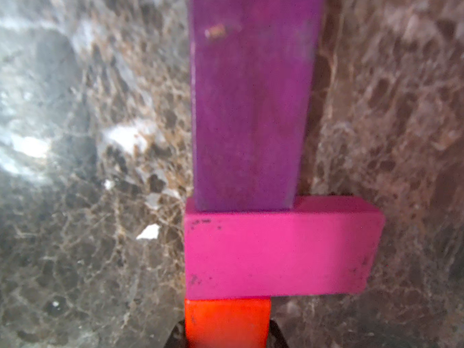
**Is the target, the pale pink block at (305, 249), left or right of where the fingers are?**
Right.

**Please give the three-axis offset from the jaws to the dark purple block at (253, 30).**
Right 0.6 centimetres, up 9.7 centimetres, back 0.2 centimetres.

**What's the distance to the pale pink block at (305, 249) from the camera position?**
7.0 centimetres.

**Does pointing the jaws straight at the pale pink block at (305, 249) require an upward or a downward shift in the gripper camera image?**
Up.

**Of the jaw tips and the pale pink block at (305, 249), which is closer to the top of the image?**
The pale pink block at (305, 249).

